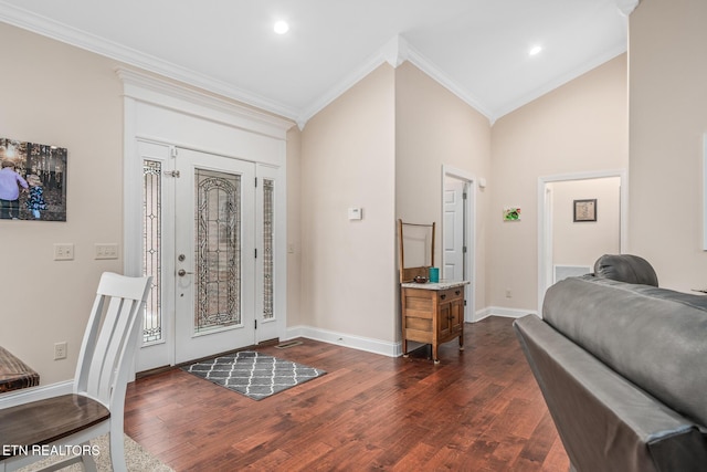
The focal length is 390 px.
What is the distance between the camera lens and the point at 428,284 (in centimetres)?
394

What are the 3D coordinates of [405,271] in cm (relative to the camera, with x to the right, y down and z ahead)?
(55, 37, 410)

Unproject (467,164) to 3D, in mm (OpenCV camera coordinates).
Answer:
(1597, -1003, 5426)

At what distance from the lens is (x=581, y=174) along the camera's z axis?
17.2 feet

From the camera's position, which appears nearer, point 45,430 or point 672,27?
point 45,430

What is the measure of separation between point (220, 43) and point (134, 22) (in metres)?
0.67

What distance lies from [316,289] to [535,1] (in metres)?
3.71

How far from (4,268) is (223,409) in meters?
1.79

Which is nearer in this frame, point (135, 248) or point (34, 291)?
point (34, 291)

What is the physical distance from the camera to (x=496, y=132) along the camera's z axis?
607cm

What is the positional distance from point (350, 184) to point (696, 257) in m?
3.18

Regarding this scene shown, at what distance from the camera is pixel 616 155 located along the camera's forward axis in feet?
16.4

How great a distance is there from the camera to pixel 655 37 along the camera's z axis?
3.46 m

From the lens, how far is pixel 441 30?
151 inches

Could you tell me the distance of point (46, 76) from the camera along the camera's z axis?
9.43 ft

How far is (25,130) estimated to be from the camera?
2768mm

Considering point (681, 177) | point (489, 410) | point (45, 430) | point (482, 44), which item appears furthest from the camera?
point (482, 44)

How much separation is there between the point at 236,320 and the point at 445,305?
7.21 ft

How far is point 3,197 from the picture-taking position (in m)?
2.65

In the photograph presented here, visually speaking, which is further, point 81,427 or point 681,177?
point 681,177

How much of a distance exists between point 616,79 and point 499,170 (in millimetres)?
1823

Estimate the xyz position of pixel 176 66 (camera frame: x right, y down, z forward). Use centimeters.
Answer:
(-162, -155, 356)

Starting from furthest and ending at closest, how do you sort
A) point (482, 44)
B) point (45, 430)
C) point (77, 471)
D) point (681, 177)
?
point (482, 44) → point (681, 177) → point (77, 471) → point (45, 430)
